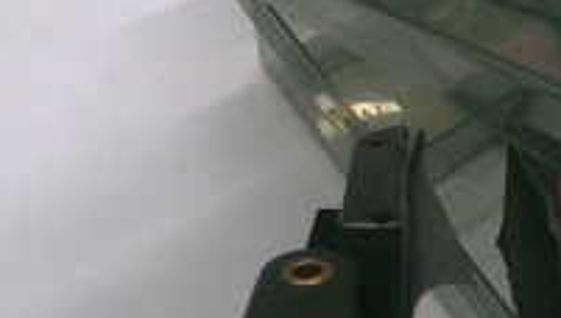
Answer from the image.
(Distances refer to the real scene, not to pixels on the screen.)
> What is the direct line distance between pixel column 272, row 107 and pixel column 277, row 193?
2.8 cm
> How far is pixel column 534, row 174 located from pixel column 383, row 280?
2.9 cm
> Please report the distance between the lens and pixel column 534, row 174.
8.5 cm
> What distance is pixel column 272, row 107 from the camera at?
18.7 cm
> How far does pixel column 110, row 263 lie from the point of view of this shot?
16.9 cm
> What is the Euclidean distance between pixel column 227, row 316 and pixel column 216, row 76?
7.3 cm
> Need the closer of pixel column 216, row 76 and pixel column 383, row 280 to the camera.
pixel column 383, row 280
